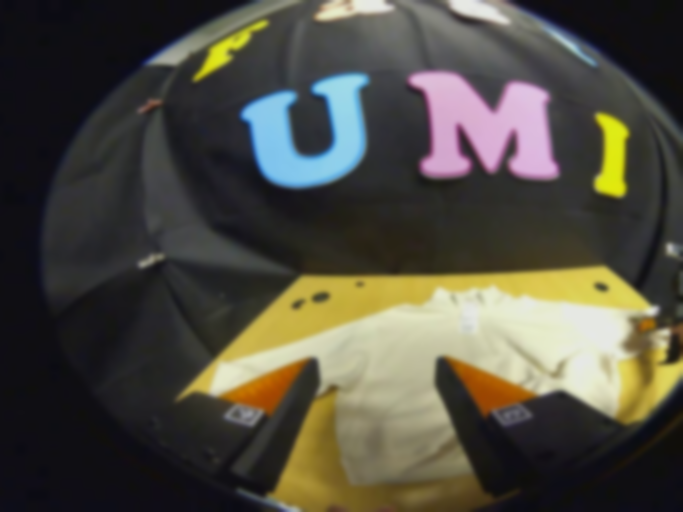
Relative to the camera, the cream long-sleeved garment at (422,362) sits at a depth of 310 mm.
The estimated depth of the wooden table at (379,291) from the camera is 585 mm.
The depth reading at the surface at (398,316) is 455 mm.
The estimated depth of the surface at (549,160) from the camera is 312 mm.
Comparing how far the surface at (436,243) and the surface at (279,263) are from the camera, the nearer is the surface at (436,243).
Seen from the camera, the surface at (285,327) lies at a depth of 510 mm.
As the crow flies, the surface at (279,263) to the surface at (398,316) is 442 mm.
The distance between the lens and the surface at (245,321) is 754 mm.
